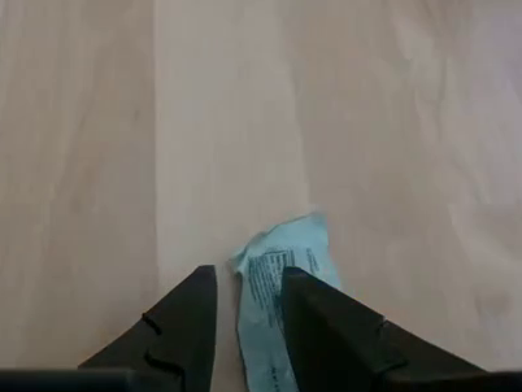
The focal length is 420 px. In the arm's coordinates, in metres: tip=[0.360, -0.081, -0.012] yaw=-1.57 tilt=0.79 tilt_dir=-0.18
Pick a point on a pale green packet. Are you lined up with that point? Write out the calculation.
Pale green packet: pixel (294, 245)
Where the gripper would land if it went straight down: (243, 283)
Offset right in the image ≈ 0.015 m
Offset up in the image ≈ 0.012 m
Image right, in the arm's axes = (cos(yaw), sin(yaw)) = (cos(-1.57), sin(-1.57)) = (0.001, -1.000)
Image up, in the arm's axes = (-sin(yaw), cos(yaw)) = (1.000, 0.001)
Move = offset right * image right + offset up * image up = 0.015 * (0.001, -1.000) + 0.012 * (1.000, 0.001) = (0.012, -0.015) m
Goal = tip + move = (0.360, -0.081) + (0.012, -0.015) = (0.372, -0.096) m
Length of the move = sqrt(0.012^2 + (-0.015)^2) = 0.019 m
Lined up (within 0.02 m)? 0.019 < 0.02, so yes
